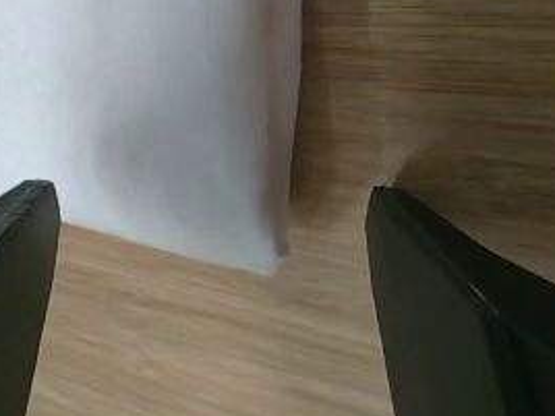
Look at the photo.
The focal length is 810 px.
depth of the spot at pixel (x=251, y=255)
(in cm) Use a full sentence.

The spot at pixel (x=251, y=255) lies at roughly 15.7 cm from the camera.

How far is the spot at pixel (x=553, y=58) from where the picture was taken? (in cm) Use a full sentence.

From where the picture was taken, the spot at pixel (x=553, y=58) is about 12.7 cm away.

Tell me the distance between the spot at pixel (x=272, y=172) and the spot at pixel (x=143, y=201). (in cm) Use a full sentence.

Going straight from the spot at pixel (x=272, y=172) to the spot at pixel (x=143, y=201) covers 3.0 cm.

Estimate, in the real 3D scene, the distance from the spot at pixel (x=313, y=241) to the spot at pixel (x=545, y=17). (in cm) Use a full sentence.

The vector from the spot at pixel (x=313, y=241) to the spot at pixel (x=545, y=17) has a length of 6.6 cm.

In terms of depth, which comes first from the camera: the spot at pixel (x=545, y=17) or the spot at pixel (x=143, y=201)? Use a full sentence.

Between the spot at pixel (x=545, y=17) and the spot at pixel (x=143, y=201), the lens is nearest to the spot at pixel (x=545, y=17).

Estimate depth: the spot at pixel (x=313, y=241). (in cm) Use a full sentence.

Relative to the camera, the spot at pixel (x=313, y=241) sits at a depth of 16.9 cm.

